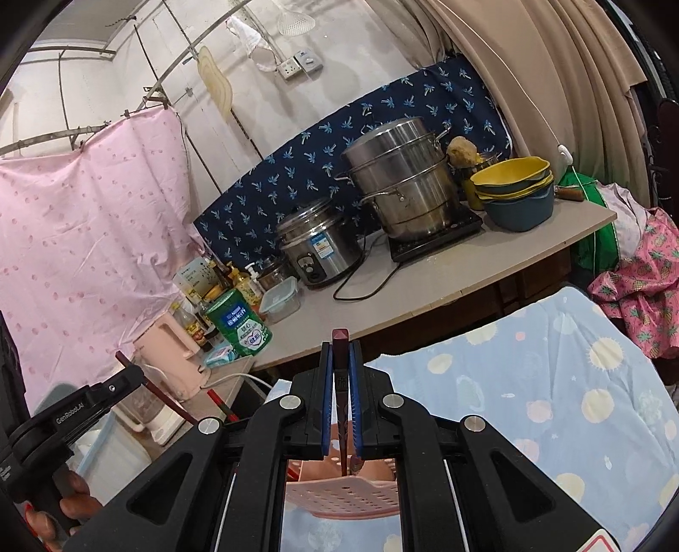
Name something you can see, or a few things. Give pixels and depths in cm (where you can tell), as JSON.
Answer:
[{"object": "tabletop", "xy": [425, 272], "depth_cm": 64.4}, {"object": "red-handled utensil", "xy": [219, 401]}]

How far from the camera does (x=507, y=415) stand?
0.26 metres

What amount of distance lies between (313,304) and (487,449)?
79.1cm

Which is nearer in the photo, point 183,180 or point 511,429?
point 511,429

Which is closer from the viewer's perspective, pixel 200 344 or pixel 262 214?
pixel 200 344

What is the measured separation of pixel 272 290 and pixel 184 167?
0.82m

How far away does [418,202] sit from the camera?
0.64 m

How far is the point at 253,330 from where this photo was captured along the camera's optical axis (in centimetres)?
72.6

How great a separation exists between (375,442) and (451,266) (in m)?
0.60

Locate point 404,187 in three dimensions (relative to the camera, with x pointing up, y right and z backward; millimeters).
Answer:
(249, 159, -622)

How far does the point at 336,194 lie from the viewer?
102.0 cm

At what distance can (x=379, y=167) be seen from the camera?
62.3 cm

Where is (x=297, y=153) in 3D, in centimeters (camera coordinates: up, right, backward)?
(52.7, -17.4, -94.9)

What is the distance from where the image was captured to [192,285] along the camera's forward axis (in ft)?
3.41

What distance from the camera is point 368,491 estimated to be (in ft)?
0.61

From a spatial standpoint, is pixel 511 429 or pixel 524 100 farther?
pixel 524 100

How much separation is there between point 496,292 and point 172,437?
95.1 cm

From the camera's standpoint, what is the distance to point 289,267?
1092 mm
